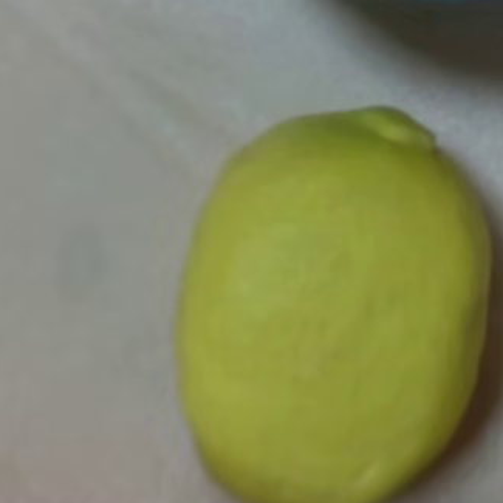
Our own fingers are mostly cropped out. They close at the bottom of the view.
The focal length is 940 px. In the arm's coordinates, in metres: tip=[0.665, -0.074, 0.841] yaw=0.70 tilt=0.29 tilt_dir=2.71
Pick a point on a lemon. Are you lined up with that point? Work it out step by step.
Lemon: pixel (333, 310)
Where the gripper would land: (281, 408)
Error right in the image ≈ 0.008 m
Error up in the image ≈ 0.017 m
Image right, in the arm's axes = (cos(yaw), sin(yaw)) = (cos(0.70), sin(0.70)) = (0.765, 0.644)
Image up, in the arm's axes = (-sin(yaw), cos(yaw)) = (-0.644, 0.765)
Move = error right × image right + error up × image up = 0.008 × (0.765, 0.644) + 0.017 × (-0.644, 0.765) = (-0.005, 0.018) m
Target = tip + move = (0.665, -0.074) + (-0.005, 0.018) = (0.660, -0.056) m
Distance to move = √((-0.005)² + 0.018²) = 0.019 m
Lined up (within 0.02 m)? 0.019 < 0.02, so yes
